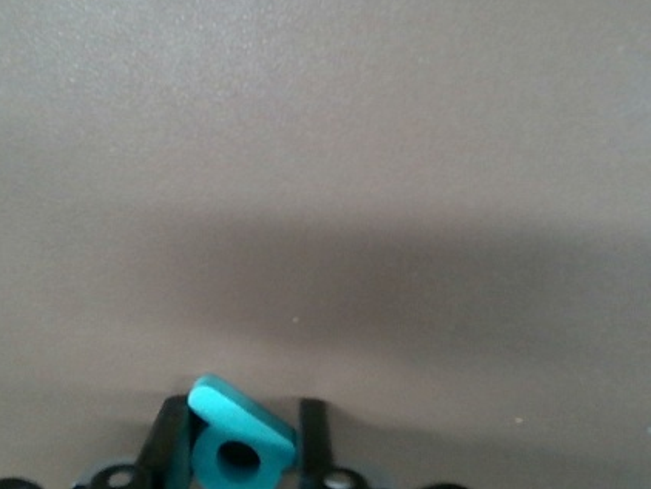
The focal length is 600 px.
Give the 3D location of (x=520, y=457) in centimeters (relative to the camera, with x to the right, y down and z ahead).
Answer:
(5.1, 5.6, 16.2)

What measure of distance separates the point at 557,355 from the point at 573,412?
0.053 feet

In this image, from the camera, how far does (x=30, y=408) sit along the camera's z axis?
158mm

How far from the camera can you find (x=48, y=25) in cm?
14.2

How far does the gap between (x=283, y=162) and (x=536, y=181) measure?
6.3 cm

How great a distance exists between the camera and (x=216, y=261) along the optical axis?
0.500 feet

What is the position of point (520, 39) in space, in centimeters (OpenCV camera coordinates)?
(4.7, -5.0, 14.5)

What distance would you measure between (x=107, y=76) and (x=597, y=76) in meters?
0.121

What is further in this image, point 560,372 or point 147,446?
point 560,372

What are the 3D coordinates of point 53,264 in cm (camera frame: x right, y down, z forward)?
(-7.1, 0.5, 15.2)

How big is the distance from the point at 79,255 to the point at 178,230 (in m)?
0.027

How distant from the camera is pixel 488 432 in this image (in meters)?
0.161

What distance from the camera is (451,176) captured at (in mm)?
150

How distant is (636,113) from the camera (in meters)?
0.149

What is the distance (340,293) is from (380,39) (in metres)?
0.064

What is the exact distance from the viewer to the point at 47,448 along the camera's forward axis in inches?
6.29

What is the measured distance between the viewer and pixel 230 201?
0.492 ft

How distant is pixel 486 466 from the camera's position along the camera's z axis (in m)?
0.163

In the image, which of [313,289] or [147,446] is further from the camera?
[313,289]

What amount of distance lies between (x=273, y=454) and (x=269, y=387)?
1.6cm
